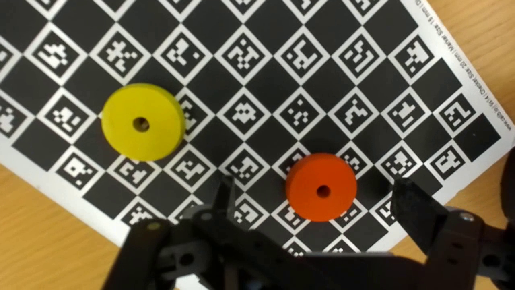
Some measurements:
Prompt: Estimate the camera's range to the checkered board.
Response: 14.3 cm

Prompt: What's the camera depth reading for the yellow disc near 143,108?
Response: 13.2 cm

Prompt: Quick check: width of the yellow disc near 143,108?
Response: 3.7 cm

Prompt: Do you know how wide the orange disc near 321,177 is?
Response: 3.7 cm

